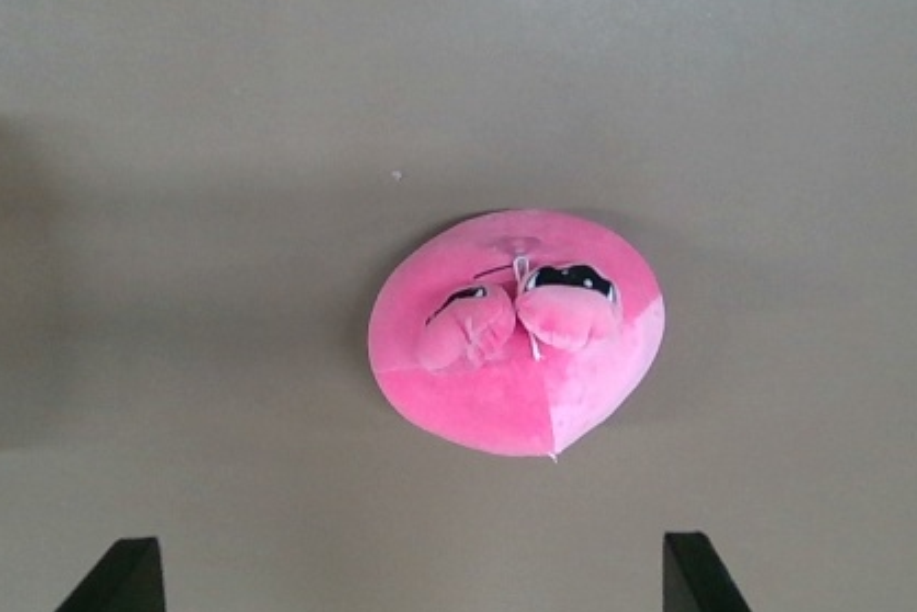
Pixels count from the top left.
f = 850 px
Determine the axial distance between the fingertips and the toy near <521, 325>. About 284 millimetres.
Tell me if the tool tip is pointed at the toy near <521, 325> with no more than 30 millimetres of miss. No.
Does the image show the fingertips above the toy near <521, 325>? No.
